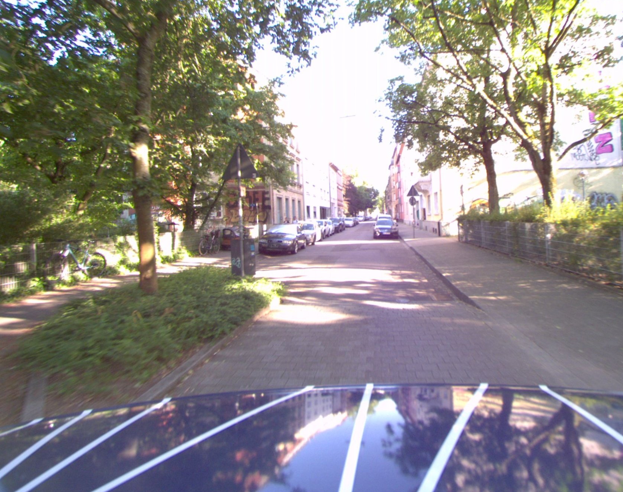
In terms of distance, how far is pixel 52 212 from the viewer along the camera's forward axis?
11.3 meters

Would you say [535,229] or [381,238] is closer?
[535,229]

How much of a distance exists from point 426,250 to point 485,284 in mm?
7658

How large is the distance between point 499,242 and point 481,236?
2210 mm

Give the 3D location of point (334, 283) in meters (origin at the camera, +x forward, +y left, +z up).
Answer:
(9.15, -0.71, -0.99)

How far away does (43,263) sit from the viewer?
10.7m

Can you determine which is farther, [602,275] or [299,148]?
[299,148]

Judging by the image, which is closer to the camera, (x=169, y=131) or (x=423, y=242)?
(x=169, y=131)

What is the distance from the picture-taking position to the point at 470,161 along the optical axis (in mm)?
16085

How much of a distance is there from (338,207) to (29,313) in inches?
2319

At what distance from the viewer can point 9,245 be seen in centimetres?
1052

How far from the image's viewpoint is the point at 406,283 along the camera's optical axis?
347 inches

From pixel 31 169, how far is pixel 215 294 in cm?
1015

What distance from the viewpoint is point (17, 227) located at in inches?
416

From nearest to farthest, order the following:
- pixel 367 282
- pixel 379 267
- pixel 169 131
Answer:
pixel 169 131, pixel 367 282, pixel 379 267

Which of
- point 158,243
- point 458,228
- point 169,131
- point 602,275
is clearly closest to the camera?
point 602,275

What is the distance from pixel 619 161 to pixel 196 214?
2586cm

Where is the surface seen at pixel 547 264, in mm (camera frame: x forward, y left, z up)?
(7516, -5841, -506)

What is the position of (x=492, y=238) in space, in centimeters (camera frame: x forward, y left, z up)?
(1197, -701, 24)

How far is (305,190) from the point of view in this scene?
3702 cm

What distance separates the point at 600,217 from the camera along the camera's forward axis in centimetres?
599

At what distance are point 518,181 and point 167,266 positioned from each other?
62.9ft

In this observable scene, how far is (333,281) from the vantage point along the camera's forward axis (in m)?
9.47
